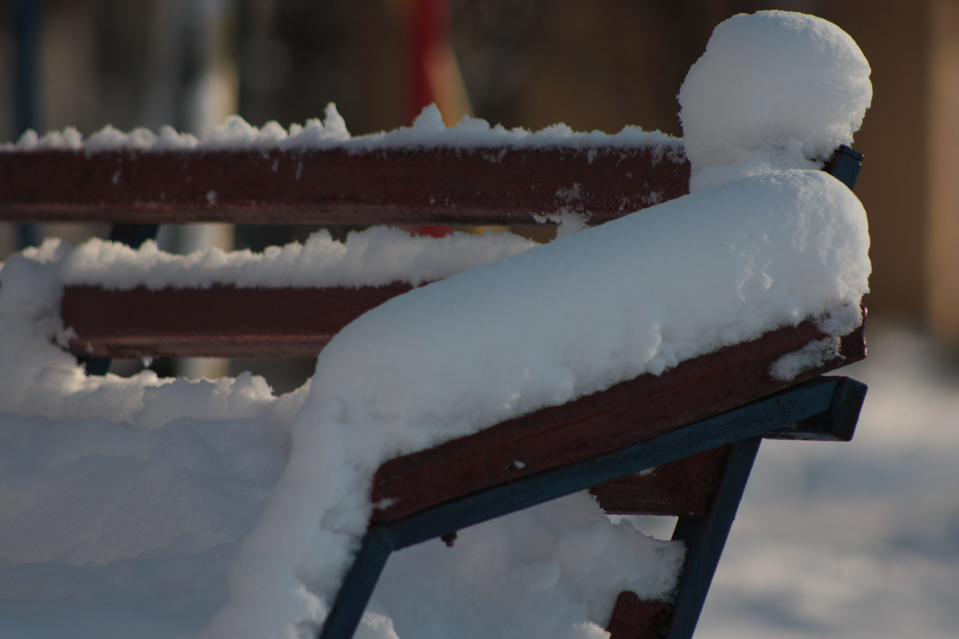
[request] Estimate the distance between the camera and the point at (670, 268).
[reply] approximately 103 cm
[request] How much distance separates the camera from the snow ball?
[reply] approximately 111 cm
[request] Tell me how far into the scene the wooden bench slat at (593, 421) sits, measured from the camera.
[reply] approximately 103 cm
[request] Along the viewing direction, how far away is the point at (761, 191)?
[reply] approximately 105 cm
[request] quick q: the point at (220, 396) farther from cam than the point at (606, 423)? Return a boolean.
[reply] true
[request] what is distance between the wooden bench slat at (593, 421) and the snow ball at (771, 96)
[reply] approximately 35 cm
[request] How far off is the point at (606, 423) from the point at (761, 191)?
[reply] approximately 25 cm
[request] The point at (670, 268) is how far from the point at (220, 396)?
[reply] approximately 56 cm
